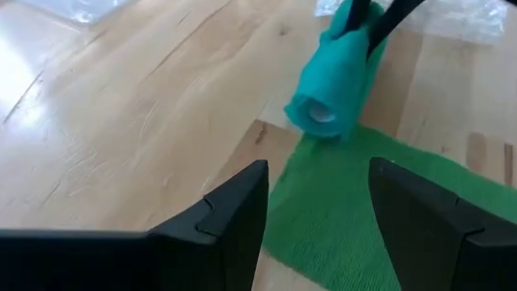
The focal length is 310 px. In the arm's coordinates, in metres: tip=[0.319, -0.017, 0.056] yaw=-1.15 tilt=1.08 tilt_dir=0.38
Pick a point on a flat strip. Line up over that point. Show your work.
Flat strip: at (362, 214)
Where the gripper would land: (299, 242)
Offset right in the picture ≈ 0.034 m
Offset up in the picture ≈ 0.015 m
Picture right, in the arm's axes = (cos(yaw), sin(yaw)) = (cos(-1.15), sin(-1.15)) = (0.408, -0.913)
Picture up, in the arm's axes = (-sin(yaw), cos(yaw)) = (0.913, 0.408)
Move = offset right × picture right + offset up × picture up = 0.034 × (0.408, -0.913) + 0.015 × (0.913, 0.408) = (0.028, -0.025) m
Target = tip + move = (0.319, -0.017) + (0.028, -0.025) = (0.347, -0.042) m
Length of the move = √(0.028² + (-0.025)²) = 0.038 m
Lined up already (within 0.02 m)? 0.038 ≥ 0.02, so no
